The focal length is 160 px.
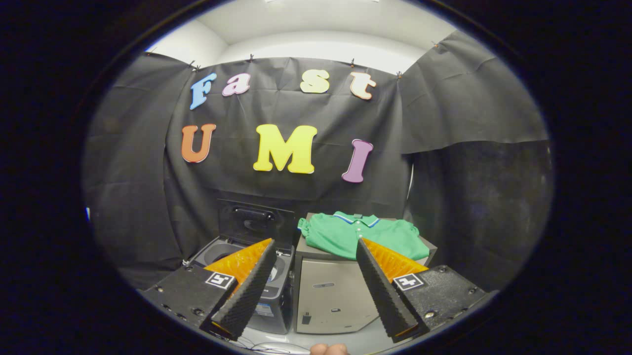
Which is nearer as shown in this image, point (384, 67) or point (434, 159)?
point (434, 159)

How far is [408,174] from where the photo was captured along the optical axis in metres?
0.958

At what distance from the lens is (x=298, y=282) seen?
401 millimetres

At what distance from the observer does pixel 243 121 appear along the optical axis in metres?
0.875

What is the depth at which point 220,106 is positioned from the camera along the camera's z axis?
849 millimetres

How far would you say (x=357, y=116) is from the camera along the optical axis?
3.061ft

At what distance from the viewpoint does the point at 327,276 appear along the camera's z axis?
384 mm

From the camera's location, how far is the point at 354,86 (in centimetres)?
90.5

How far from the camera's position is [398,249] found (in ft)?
1.231

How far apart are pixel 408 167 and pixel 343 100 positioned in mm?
667

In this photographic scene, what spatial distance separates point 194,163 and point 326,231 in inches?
41.96

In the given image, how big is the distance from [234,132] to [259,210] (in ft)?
2.091

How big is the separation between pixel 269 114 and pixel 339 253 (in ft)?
3.077

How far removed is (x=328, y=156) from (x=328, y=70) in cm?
74.4

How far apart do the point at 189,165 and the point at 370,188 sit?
4.280 feet

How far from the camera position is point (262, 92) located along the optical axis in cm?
86.2

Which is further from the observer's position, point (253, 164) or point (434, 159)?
point (253, 164)

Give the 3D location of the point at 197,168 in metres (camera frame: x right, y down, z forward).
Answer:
(-0.878, -0.090, 0.882)

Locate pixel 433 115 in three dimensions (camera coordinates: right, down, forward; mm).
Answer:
(617, -399, 630)

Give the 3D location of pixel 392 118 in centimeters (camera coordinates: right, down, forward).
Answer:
(49.6, -48.7, 94.3)
